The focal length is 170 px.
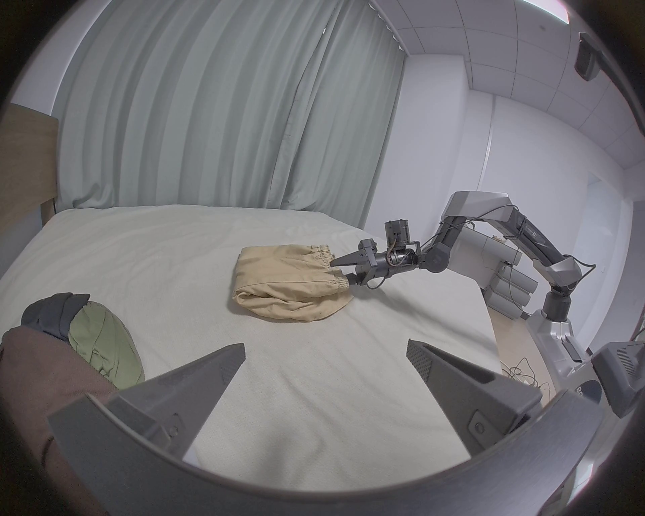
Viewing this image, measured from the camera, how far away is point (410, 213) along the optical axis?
1965 millimetres

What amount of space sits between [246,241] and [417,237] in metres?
2.02

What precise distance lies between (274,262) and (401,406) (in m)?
0.34

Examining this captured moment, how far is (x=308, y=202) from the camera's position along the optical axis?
1.51 metres

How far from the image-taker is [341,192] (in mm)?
1800

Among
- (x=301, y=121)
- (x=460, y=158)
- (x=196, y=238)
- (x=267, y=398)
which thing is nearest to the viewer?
(x=267, y=398)

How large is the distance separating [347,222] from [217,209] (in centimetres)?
149.5

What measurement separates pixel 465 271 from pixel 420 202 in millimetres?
1246

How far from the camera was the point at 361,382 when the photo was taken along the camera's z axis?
216mm

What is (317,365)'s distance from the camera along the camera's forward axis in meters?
0.23

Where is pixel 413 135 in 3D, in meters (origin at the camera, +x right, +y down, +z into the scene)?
(1.114, -1.501, 1.707)

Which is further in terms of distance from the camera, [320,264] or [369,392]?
[320,264]

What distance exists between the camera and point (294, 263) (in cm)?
37.1

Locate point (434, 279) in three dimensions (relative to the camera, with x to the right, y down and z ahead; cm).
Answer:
(49.2, 9.3, 68.2)

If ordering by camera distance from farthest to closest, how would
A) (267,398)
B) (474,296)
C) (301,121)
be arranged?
(301,121) → (474,296) → (267,398)

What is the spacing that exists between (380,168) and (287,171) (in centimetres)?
134.8

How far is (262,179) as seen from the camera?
3.860 feet

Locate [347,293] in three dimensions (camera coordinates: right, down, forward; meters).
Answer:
(0.059, 0.081, 0.404)

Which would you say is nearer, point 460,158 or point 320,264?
point 320,264

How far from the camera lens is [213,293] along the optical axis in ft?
0.97

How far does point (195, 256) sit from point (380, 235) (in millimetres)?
2115

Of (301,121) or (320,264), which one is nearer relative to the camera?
(320,264)

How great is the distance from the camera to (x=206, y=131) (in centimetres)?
73.3
